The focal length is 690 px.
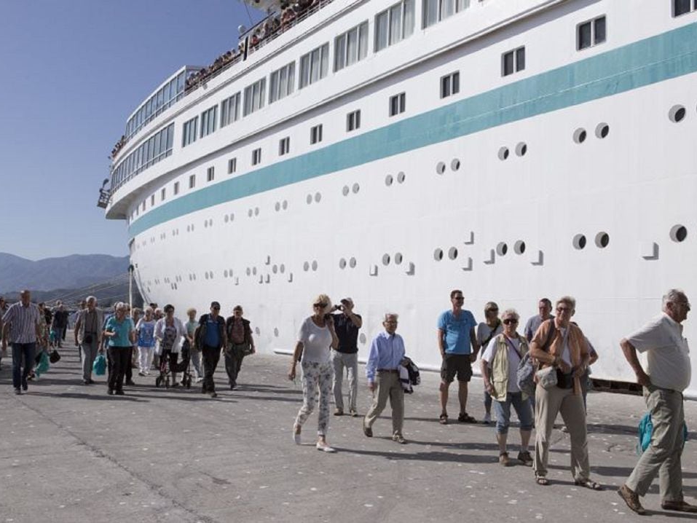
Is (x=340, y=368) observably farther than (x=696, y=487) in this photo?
Yes

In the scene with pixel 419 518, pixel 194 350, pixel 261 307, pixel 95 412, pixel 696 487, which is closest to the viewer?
pixel 419 518

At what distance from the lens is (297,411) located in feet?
33.0

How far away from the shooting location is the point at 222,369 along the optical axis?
1721 cm

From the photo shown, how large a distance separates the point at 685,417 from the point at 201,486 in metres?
6.80

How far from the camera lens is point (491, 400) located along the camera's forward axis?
30.3 ft

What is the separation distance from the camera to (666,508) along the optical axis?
17.1 ft

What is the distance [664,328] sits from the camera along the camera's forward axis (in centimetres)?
519

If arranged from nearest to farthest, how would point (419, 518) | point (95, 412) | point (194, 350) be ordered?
point (419, 518) → point (95, 412) → point (194, 350)

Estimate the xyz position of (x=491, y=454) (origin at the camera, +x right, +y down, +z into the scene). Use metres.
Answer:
(1.49, 2.02, 7.20)

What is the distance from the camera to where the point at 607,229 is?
439 inches

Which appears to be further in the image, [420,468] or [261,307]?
[261,307]

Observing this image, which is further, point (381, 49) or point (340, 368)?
point (381, 49)

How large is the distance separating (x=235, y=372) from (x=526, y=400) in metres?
6.90

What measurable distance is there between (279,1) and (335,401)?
22740 mm

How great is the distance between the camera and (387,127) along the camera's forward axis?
52.6 ft

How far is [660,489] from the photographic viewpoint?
552 cm

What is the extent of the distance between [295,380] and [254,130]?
9.55m

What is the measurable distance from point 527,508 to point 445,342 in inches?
169

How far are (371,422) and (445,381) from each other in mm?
1456

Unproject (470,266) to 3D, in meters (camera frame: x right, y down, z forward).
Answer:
(2.38, 0.09, 13.43)

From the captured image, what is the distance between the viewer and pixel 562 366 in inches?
234

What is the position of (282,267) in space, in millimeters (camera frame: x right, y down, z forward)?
(-1859, 175, 19585)
